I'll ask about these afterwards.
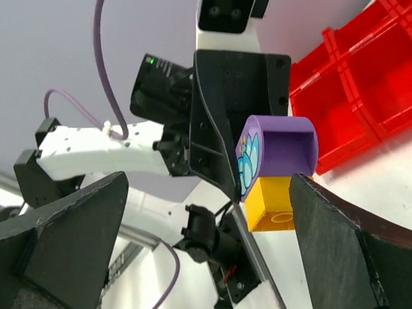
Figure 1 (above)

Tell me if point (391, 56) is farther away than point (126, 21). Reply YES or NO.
NO
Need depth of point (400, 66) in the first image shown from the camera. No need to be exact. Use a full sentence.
The scene depth at point (400, 66) in the first image shown is 54 cm.
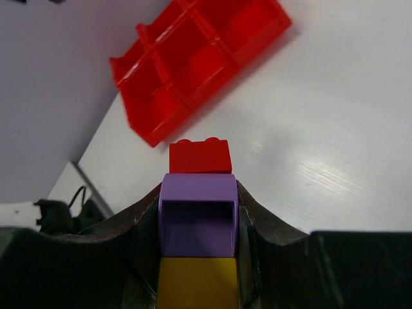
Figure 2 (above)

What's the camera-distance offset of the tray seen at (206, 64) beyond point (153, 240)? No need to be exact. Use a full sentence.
The camera's distance to the tray seen at (206, 64) is greater than its distance to point (153, 240) by 46 cm.
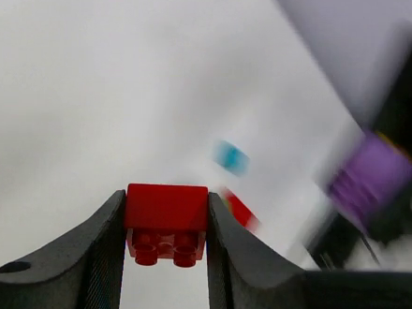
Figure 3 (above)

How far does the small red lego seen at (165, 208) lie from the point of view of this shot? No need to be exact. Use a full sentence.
The small red lego seen at (165, 208) is at a depth of 14 cm.
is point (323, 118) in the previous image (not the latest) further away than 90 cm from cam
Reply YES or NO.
NO
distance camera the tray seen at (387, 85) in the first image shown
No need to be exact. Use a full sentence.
The depth of the tray seen at (387, 85) in the first image shown is 54 cm.
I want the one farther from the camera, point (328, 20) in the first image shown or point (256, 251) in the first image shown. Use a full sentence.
Between point (256, 251) in the first image shown and point (328, 20) in the first image shown, the one that lies farther from the camera is point (328, 20) in the first image shown.
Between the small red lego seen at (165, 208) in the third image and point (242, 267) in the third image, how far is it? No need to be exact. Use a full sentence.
The distance separating point (242, 267) in the third image and the small red lego seen at (165, 208) in the third image is roughly 6 cm.
